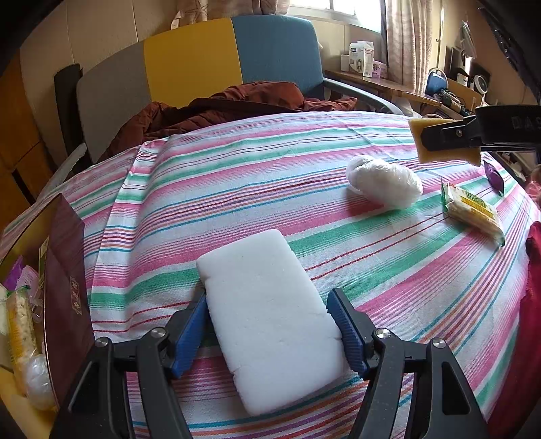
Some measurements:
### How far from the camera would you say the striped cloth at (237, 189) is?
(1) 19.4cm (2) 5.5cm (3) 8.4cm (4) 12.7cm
(1) 19.4cm

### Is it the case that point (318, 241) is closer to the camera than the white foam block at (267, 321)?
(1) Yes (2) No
(2) No

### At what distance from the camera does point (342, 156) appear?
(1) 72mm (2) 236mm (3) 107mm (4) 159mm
(2) 236mm

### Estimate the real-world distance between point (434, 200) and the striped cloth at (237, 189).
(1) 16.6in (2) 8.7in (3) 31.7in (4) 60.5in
(2) 8.7in

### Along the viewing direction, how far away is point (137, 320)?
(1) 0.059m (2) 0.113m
(2) 0.113m

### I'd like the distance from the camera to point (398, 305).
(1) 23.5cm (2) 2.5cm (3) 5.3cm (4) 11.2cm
(4) 11.2cm

